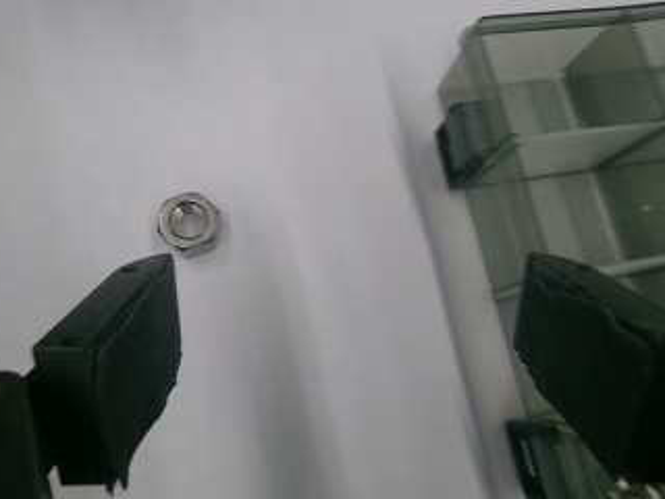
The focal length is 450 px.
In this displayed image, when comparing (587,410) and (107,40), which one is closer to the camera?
(587,410)

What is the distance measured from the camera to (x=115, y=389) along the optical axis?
6.6 cm

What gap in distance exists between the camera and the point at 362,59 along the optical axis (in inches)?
8.04

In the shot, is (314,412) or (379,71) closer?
(314,412)

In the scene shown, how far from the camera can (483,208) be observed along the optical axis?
182 mm

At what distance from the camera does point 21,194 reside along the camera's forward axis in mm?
165

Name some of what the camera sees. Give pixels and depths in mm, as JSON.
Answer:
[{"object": "nut", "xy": [190, 223], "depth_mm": 172}, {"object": "box", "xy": [616, 165], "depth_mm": 194}]

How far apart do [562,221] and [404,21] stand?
0.379 feet

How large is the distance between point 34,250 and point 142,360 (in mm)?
118

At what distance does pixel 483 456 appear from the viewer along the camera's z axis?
171 mm

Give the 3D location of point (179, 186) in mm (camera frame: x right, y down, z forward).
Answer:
(-61, -25, 176)

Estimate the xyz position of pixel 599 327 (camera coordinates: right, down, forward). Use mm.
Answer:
(43, 13, 74)

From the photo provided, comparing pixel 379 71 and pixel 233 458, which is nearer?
pixel 233 458

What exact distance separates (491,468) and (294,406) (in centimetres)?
7.7

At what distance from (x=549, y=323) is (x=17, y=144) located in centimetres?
19.2

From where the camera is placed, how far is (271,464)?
0.158m

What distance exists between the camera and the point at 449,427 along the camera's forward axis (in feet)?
0.563

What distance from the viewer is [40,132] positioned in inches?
6.76
